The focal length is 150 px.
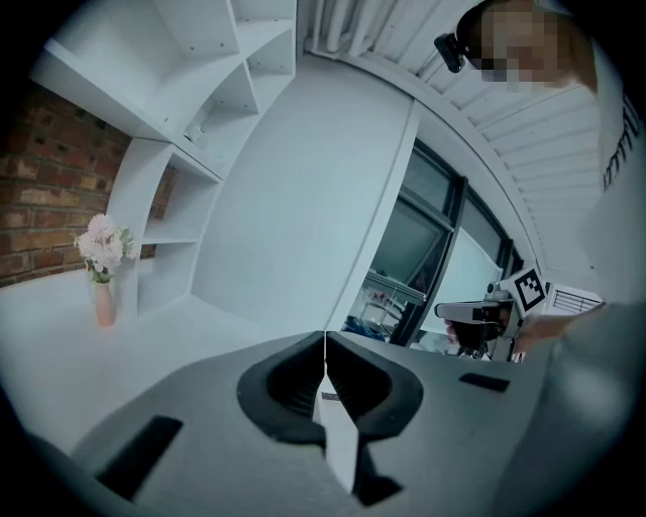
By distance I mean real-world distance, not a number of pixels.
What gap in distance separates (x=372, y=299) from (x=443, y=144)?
77.45 inches

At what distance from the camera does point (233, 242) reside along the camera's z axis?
0.830 metres

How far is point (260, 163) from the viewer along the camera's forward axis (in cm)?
79.4

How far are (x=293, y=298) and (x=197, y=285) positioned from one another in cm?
64.6

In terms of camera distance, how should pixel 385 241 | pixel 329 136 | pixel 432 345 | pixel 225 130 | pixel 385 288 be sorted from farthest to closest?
pixel 432 345
pixel 385 241
pixel 385 288
pixel 329 136
pixel 225 130

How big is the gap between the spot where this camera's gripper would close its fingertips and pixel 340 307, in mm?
883

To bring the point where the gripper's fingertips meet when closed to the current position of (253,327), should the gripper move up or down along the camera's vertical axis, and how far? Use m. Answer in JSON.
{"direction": "down", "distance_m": 0.236}

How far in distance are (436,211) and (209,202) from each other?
1757 mm

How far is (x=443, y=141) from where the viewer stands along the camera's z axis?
3.489ft

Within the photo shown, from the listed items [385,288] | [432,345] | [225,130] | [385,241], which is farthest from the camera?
[432,345]

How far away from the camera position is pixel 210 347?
0.373 metres

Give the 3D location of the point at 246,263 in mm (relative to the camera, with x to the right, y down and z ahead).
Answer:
(-449, 27, 853)

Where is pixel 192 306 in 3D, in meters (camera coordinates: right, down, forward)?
(-0.514, 0.190, 0.481)

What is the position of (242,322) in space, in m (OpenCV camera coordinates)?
(-0.331, 0.268, 0.567)

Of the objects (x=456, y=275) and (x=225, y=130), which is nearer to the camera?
(x=225, y=130)

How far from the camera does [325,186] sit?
2.818 ft

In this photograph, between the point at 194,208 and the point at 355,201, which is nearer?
the point at 194,208

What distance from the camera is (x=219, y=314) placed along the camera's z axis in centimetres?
53.7

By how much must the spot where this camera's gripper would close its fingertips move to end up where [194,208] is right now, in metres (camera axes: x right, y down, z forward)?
(-0.511, -0.250, 0.371)

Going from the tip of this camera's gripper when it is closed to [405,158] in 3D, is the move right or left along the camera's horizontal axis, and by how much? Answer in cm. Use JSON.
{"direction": "right", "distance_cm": 58.8}

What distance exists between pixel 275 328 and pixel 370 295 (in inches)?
52.34

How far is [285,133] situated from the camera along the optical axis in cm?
78.7

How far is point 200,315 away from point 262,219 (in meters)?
0.588

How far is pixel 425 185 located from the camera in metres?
1.421

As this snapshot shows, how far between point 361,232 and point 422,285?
3.615ft

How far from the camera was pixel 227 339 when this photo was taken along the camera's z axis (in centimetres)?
44.2
